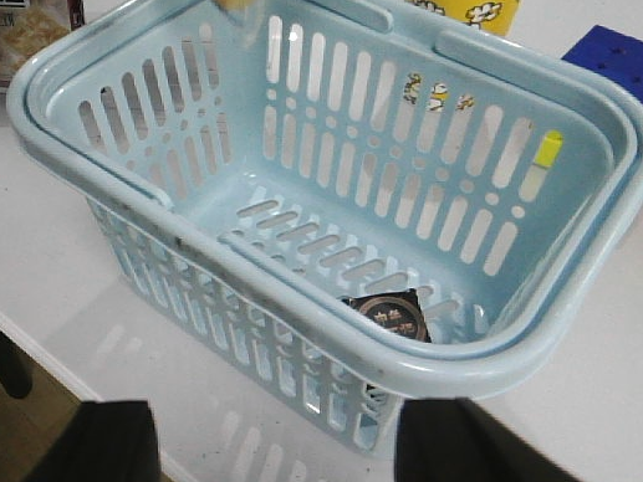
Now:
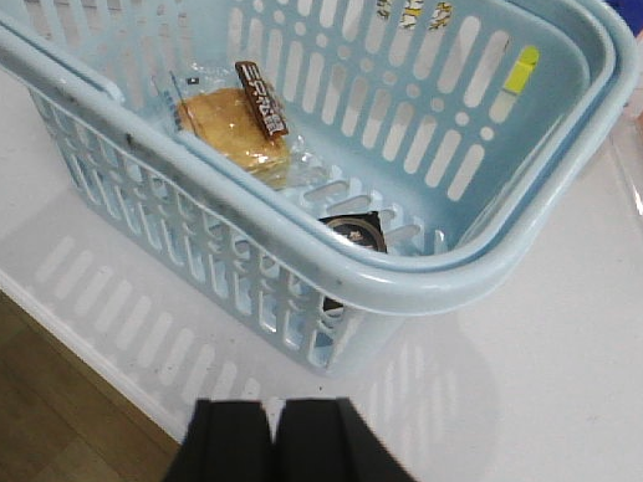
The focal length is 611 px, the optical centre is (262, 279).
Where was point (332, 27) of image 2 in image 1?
[361, 120]
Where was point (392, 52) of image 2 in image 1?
[419, 140]
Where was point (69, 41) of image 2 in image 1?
[119, 147]
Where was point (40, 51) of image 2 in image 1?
[96, 165]
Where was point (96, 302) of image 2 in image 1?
[145, 387]
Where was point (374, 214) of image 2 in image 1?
[412, 291]
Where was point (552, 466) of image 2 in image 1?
out of view
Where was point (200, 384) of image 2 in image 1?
[248, 468]
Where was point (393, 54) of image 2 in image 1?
[421, 142]
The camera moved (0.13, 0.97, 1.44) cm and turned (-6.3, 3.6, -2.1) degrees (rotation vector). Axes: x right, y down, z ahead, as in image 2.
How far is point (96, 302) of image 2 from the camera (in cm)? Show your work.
In image 1: (145, 387)
Lens distortion: small
With the camera's turn undone = (145, 387) rotated by (6.3, -3.6, 2.1) degrees = (104, 315)
Shift in y = 315 − 302 = 13 px
Pixels from centre = 315 − 279 = 36 px
Depth = (focal length × move down − pixels from centre × move ahead) ÷ shift = (611 × 0.97 − 36 × 1.44) ÷ 13 = (592.67 − 51.84) ÷ 13 = 540.83 ÷ 13 = 41.6 cm
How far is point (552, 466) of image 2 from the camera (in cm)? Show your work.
In image 1: out of view, so can't triangulate
Depth ≈ 38.4 cm
